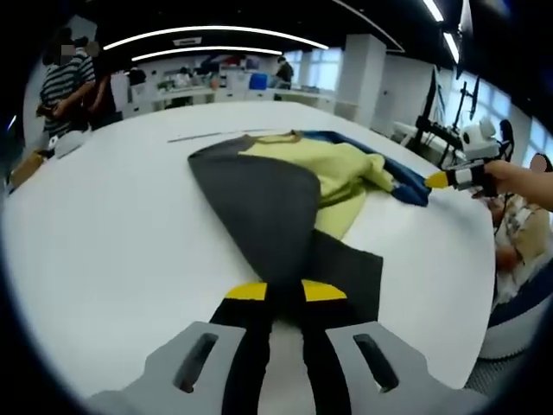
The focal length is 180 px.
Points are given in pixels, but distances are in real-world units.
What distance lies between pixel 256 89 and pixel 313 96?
93.3cm

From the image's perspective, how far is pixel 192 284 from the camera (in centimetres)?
11.7

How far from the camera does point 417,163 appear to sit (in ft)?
1.45

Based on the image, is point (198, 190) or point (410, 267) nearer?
point (410, 267)

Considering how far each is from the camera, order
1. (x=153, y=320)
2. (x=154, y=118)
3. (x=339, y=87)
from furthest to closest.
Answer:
(x=339, y=87) → (x=154, y=118) → (x=153, y=320)

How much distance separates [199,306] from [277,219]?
94 mm

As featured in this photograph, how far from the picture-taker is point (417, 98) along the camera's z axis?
2.79 metres

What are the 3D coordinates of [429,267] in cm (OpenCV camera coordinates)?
(15.9, 7.0, 14.4)

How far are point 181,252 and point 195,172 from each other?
126 millimetres

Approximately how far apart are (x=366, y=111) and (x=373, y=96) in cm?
43.5

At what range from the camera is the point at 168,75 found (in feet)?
11.03

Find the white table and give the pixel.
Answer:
[112,233]

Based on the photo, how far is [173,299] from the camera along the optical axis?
0.10 meters

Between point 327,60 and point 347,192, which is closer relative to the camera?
point 347,192

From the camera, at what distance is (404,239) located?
17.9 centimetres

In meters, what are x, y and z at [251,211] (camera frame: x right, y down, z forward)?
(-0.030, 0.007, 0.162)

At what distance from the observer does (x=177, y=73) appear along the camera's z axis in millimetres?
3451

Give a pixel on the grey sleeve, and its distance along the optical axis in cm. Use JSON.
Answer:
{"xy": [277, 216], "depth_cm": 15.5}

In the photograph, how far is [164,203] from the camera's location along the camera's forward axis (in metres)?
0.18
